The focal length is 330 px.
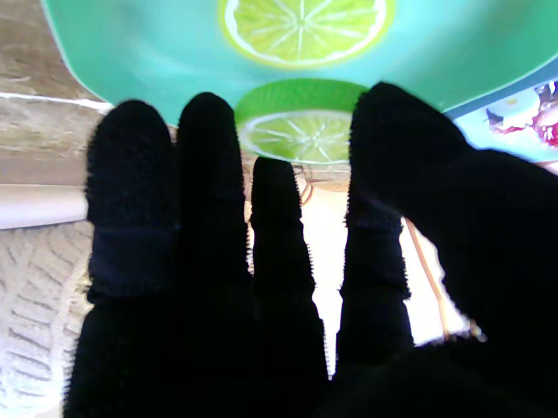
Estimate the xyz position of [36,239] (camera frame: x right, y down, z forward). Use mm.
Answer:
(-214, 27, 288)

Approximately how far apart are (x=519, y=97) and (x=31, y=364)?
14.61 inches

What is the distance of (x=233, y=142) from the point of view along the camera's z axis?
0.349ft

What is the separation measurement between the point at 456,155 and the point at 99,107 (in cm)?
18.5

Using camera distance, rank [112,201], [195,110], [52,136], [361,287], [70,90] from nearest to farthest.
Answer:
[112,201] < [195,110] < [361,287] < [70,90] < [52,136]

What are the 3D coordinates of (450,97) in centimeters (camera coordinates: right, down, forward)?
(6.6, -4.3, 12.9)

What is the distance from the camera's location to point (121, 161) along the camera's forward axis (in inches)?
2.70

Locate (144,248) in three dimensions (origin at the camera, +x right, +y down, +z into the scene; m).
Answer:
(-0.030, 0.009, 0.073)

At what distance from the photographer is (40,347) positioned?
0.267m

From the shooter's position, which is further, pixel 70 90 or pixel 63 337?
pixel 63 337

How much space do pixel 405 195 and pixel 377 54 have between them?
0.253ft

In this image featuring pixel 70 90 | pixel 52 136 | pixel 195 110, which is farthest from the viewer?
pixel 52 136

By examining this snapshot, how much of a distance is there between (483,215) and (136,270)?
0.230 feet

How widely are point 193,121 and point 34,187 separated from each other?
0.255 m

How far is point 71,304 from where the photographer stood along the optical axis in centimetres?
28.0

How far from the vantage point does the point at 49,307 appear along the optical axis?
0.907 ft

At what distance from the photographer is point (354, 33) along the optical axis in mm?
110

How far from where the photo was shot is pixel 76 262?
0.292 meters

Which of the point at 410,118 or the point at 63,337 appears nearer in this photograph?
the point at 410,118

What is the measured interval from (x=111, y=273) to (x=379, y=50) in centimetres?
11.3

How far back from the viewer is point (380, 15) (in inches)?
4.00

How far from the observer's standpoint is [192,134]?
10.2cm

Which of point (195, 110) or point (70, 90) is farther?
point (70, 90)
